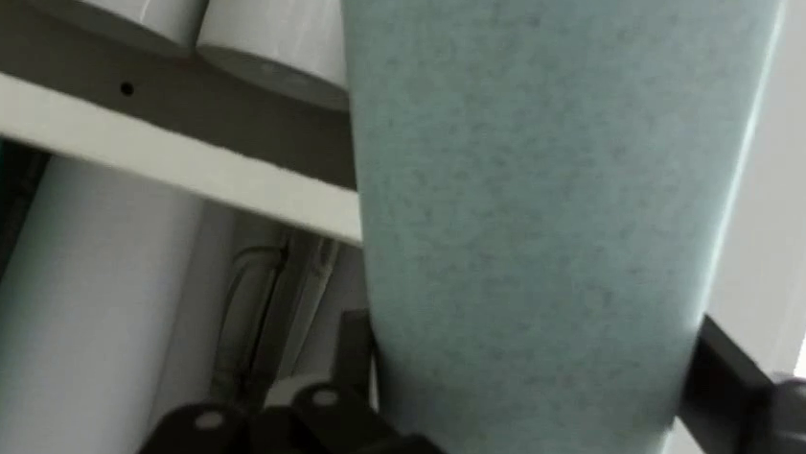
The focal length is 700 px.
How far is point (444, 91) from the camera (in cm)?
11.6
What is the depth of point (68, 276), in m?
0.291
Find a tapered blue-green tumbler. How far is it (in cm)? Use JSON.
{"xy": [560, 29], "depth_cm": 10.7}
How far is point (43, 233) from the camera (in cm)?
29.5
